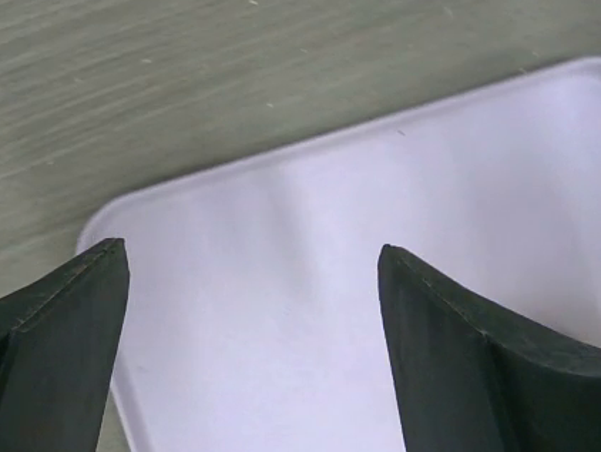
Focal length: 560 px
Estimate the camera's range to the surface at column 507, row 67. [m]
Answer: About 0.30 m from the camera.
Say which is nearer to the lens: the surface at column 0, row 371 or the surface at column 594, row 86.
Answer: The surface at column 0, row 371, it seems.
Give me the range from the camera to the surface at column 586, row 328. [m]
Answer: Roughly 0.31 m.
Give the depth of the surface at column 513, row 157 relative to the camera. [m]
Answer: Depth: 0.30 m.
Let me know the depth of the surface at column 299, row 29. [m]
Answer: Estimated at 0.28 m.
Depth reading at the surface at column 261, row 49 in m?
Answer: That's 0.28 m.
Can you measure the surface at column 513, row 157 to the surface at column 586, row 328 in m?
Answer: ~0.10 m
